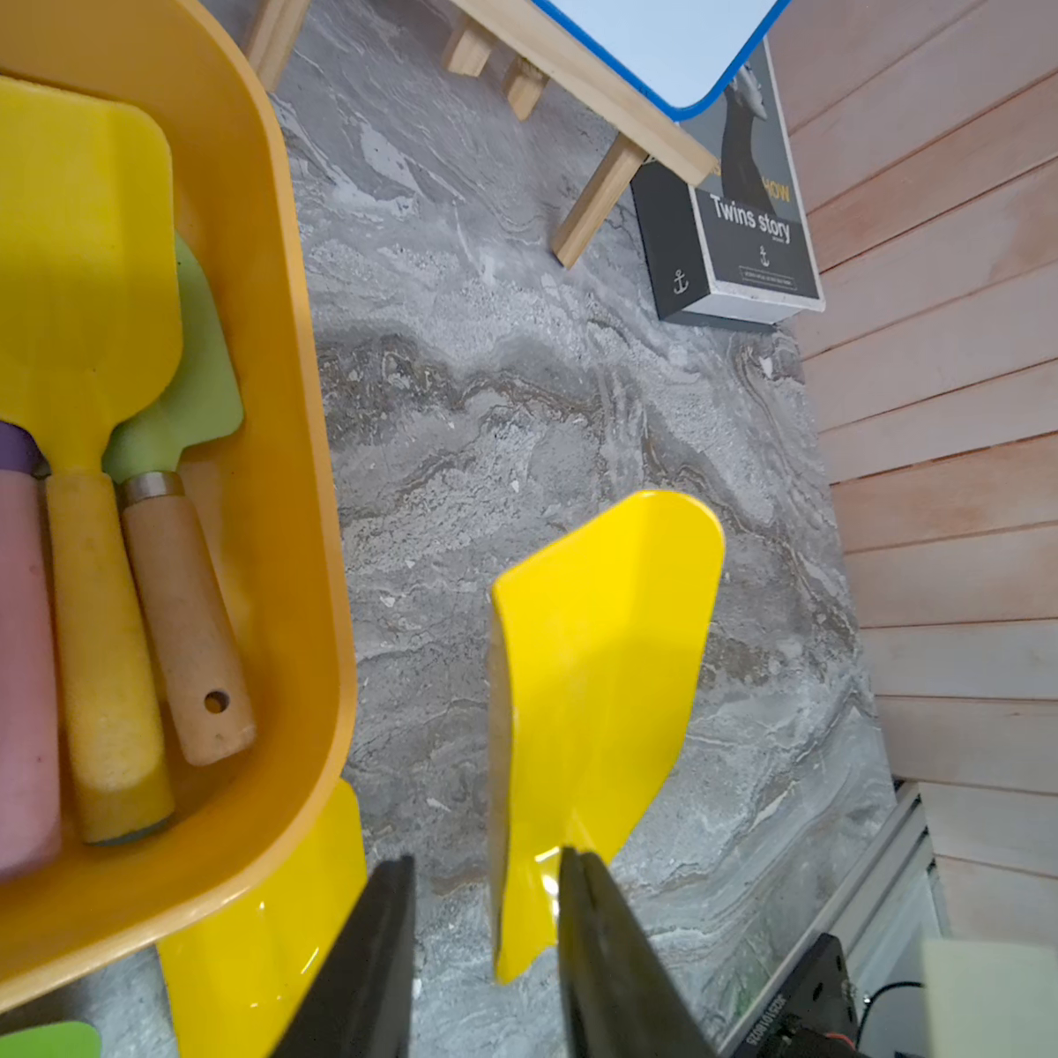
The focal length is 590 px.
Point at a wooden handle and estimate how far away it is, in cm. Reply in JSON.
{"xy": [212, 711], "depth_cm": 18.2}
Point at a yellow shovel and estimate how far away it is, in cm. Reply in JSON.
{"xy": [599, 611], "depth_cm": 11.6}
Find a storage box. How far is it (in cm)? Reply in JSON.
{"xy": [728, 251], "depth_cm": 39.7}
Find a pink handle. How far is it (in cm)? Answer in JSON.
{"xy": [0, 787], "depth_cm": 14.5}
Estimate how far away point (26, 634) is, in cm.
15.9
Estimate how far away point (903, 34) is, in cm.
49.3
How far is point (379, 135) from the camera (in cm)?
28.7
